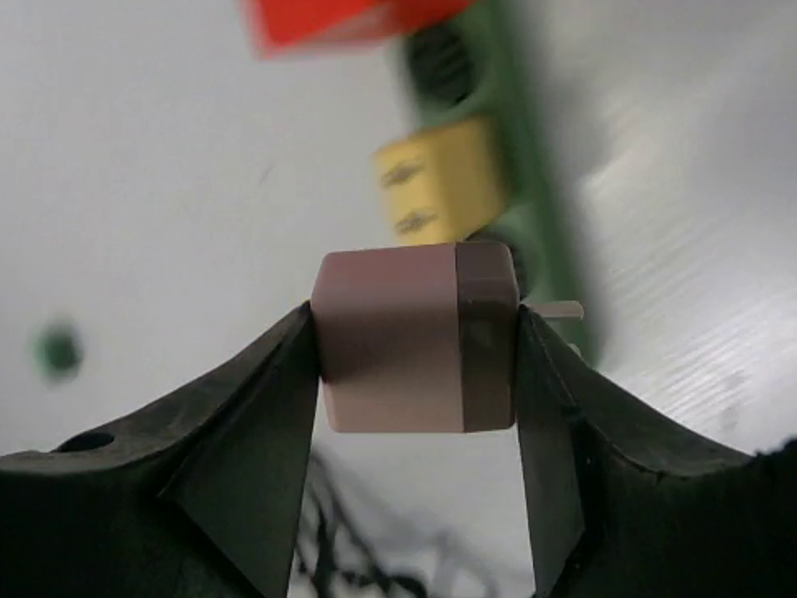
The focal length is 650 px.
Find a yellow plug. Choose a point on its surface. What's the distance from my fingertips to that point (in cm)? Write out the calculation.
Where the fingertips would meet: pixel (417, 322), depth ≈ 14.9 cm
Yellow plug: pixel (439, 177), depth ≈ 22.3 cm
Ahead = object depth − fingertip depth = 22.3 − 14.9 = 7.4 cm
Right of the fingertips ≈ 0.5 cm
Down from the fingertips ≈ -4.0 cm
Straight-line distance = √(ahead² + right² + down²) = √(7.4² + 0.5² + (-4.0)²) = 8.4 cm
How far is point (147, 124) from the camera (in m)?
0.45
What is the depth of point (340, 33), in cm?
23.4
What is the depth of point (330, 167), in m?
0.36
